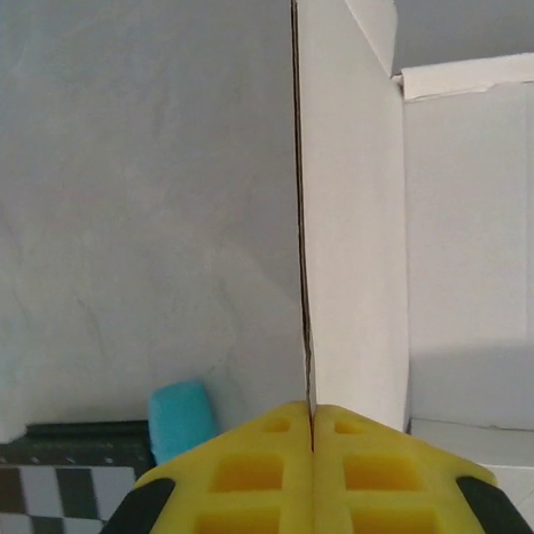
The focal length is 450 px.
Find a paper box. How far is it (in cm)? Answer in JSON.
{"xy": [494, 201], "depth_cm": 24.8}
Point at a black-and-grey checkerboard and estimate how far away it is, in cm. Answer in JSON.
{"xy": [40, 499], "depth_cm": 35.6}
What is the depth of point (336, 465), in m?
0.067
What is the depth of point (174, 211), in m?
0.336
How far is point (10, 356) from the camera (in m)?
0.418
